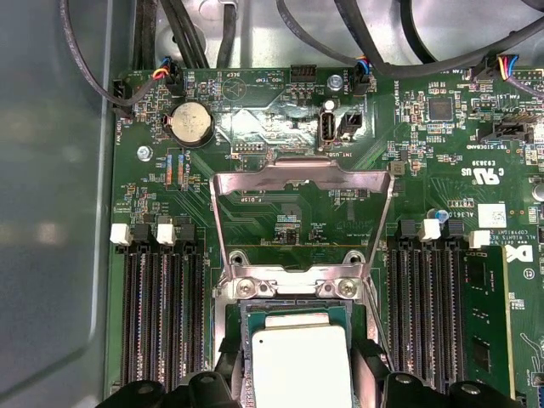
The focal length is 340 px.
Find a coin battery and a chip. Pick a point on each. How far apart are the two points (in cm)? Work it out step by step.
Coin battery: pixel (192, 121), depth ~ 16.2 cm
Chip: pixel (302, 366), depth ~ 14.5 cm
Gap in the image plane ~ 12.2 cm
Depth gap = 16.2 - 14.5 = 1.7 cm
Distance = sqrt(gap in the image plane**2 + depth gap**2) = sqrt(12.2**2 + 1.7**2) = 12.3 cm
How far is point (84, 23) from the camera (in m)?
0.147
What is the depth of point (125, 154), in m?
0.167
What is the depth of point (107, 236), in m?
0.162
